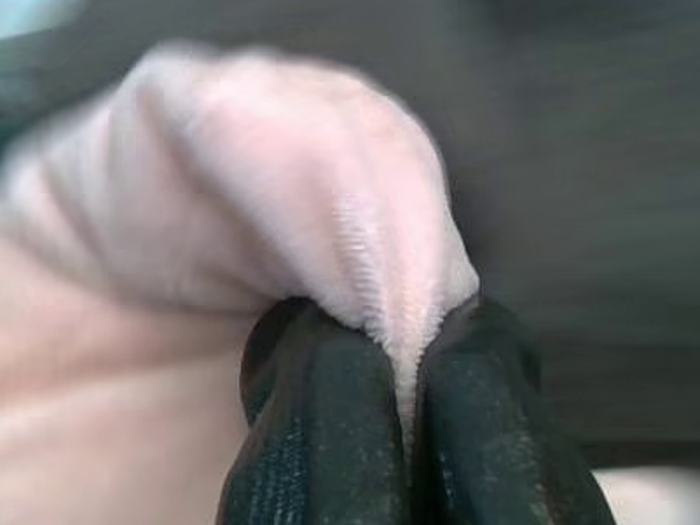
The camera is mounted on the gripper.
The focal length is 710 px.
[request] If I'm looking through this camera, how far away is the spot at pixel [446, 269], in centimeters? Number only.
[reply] 8.2
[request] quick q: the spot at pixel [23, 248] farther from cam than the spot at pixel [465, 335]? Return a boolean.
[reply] true
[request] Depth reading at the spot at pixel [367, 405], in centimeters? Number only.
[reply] 6.4
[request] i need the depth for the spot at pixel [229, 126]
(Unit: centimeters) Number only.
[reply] 8.8
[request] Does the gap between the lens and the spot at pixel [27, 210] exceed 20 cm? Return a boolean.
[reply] false
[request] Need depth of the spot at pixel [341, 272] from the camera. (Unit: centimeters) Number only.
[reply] 7.8
